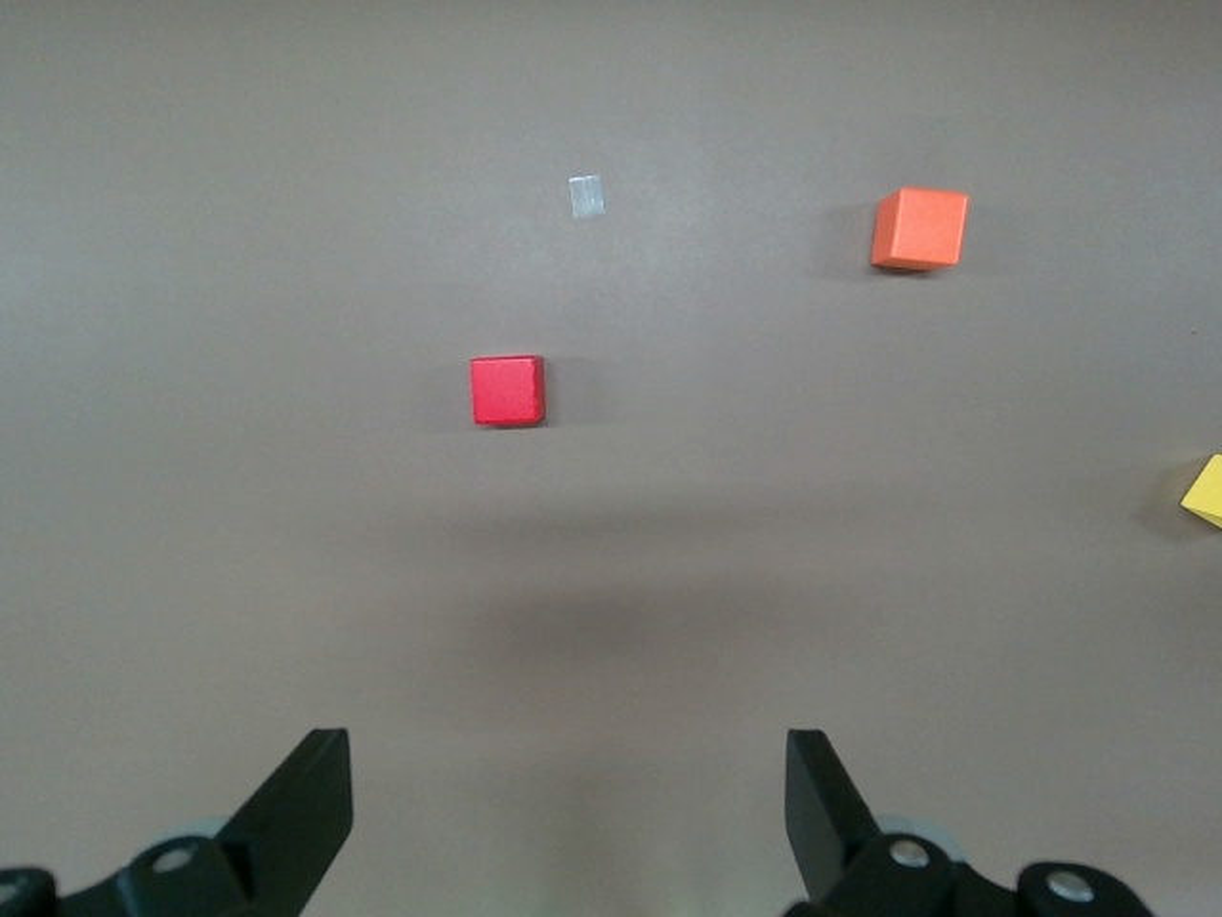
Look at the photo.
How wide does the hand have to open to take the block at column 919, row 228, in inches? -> 2.3 in
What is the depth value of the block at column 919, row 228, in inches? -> 20.6 in
